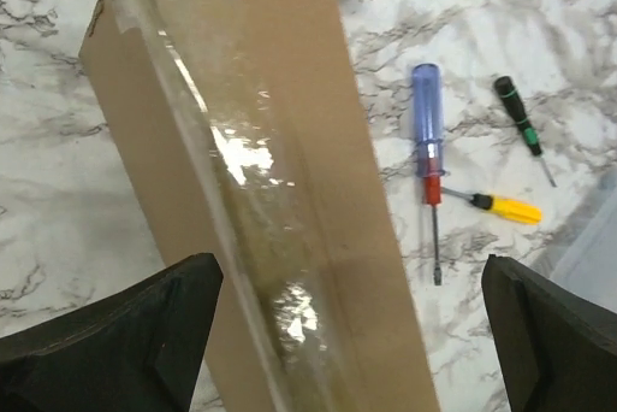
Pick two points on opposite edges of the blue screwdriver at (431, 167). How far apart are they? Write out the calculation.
Actual size ≈ 19.4 cm
Edges: (425, 64), (438, 285)
Size in the image = √((438 − 425)² + (285 − 64)²) = 221 px
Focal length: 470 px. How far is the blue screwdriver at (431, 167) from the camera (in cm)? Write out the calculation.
Depth = focal length × actual size ÷ size in the image = 470 × 19.4 ÷ 221 = 41.3 cm
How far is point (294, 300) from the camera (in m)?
0.157
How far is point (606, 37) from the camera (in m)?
0.577
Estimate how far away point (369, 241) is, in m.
0.173
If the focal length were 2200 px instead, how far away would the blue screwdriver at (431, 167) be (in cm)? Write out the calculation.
Depth = focal length × actual size ÷ size in the image = 2200 × 19.4 ÷ 221 = 193.1 cm
